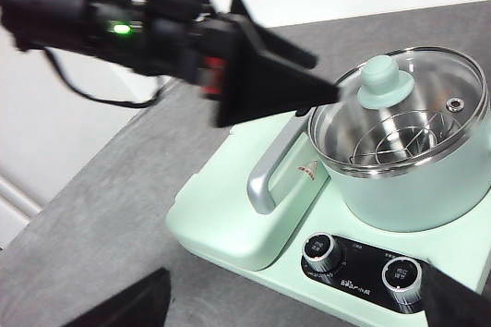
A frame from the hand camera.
1. Is the separation between the lid at (412, 103) and the tool tip below 0.2 meters?
no
